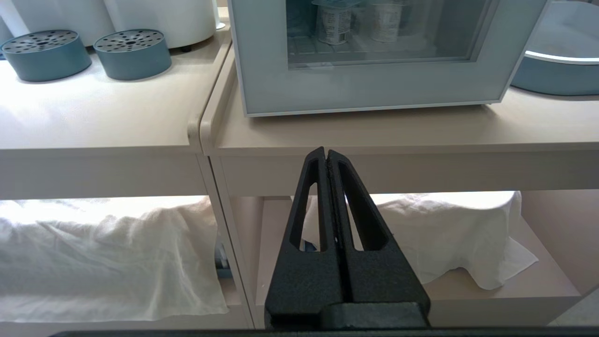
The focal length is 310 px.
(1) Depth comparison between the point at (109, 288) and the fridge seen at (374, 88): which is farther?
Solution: The point at (109, 288), by depth.
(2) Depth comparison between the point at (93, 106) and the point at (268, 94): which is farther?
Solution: The point at (93, 106), by depth.
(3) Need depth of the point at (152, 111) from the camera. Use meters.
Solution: Depth: 0.462 m.
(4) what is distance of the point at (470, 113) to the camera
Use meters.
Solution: Looks like 0.463 m.
